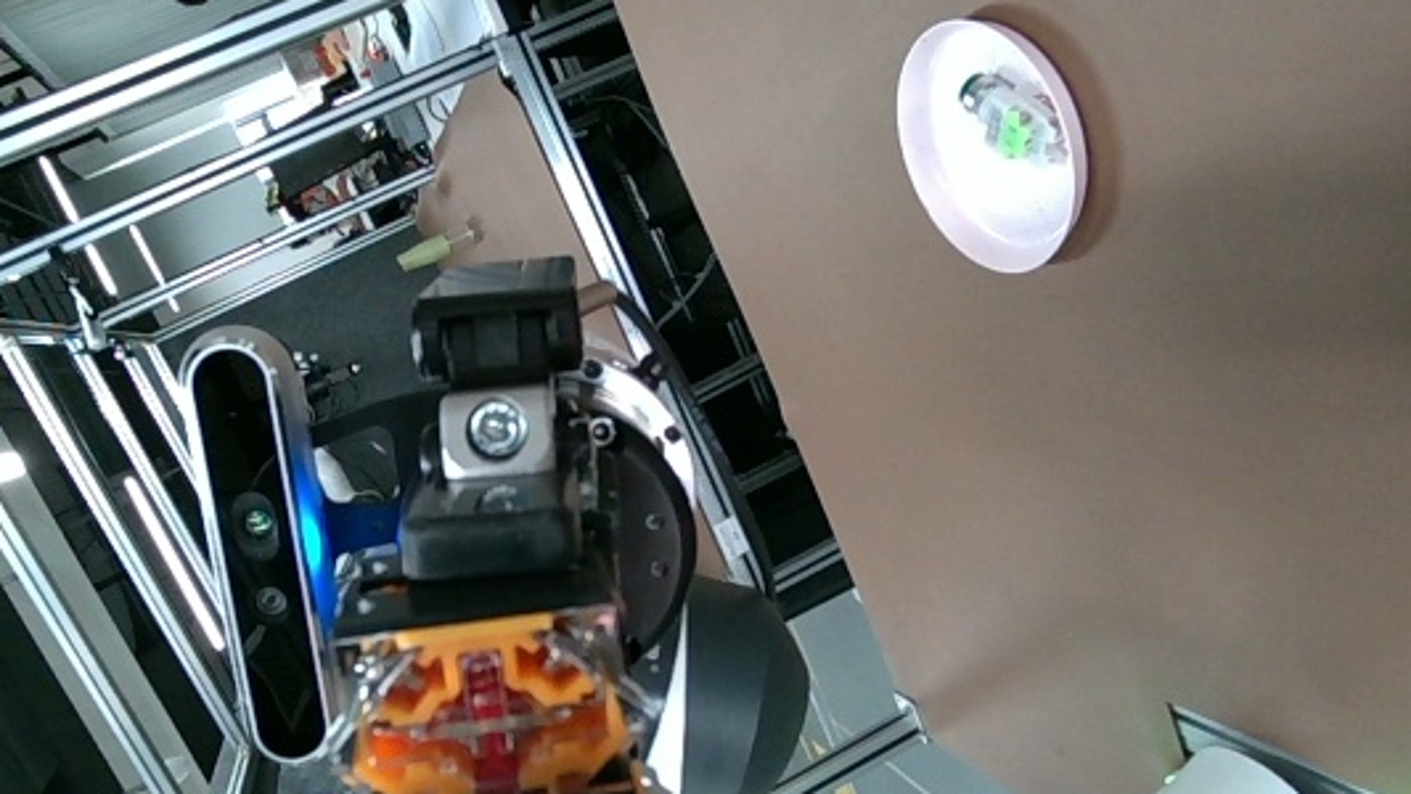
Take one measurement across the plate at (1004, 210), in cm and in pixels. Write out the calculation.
Physical size ≈ 18.0 cm
Edge pixels: (968, 20), (1018, 272)
Apparent size = √((1018 - 968)² + (272 - 20)²) = 257 px
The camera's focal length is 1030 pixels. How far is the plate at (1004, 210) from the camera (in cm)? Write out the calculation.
Distance = focal length · physical size / apparent size = 1030 · 18.0 / 257 = 72.1 cm
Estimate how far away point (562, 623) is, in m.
0.15
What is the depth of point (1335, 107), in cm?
49.5
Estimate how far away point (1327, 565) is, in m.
0.63
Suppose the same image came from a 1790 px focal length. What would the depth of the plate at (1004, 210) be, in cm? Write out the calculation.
Distance = focal length · physical size / apparent size = 1790 · 18.0 / 257 = 125.4 cm
